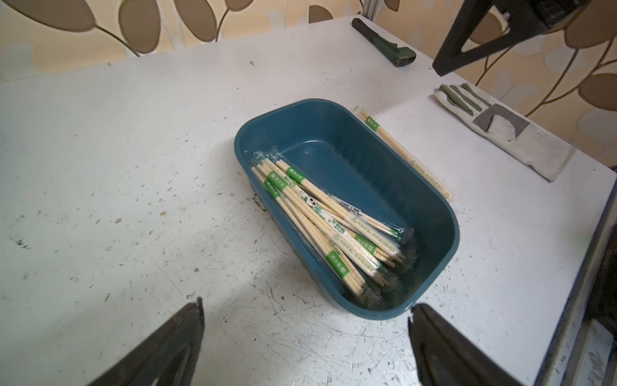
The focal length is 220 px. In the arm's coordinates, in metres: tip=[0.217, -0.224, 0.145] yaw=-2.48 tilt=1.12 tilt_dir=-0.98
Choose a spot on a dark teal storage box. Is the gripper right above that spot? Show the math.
Dark teal storage box: at (324, 140)
Spot straight below the gripper: (288, 340)
Error right in the picture ≈ 0.046 m
Error up in the picture ≈ 0.259 m
Picture right, in the arm's axes = (cos(yaw), sin(yaw)) = (cos(-2.48), sin(-2.48)) = (-0.789, -0.614)
Picture up, in the arm's axes = (-sin(yaw), cos(yaw)) = (0.614, -0.789)
Move = error right × picture right + error up × picture up = 0.046 × (-0.789, -0.614) + 0.259 × (0.614, -0.789) = (0.123, -0.233) m
Goal = tip + move = (0.217, -0.224) + (0.123, -0.233) = (0.340, -0.457) m
Length of the move = √(0.123² + (-0.233)²) = 0.263 m
Lined up (within 0.02 m)? 0.263 ≥ 0.02, so no
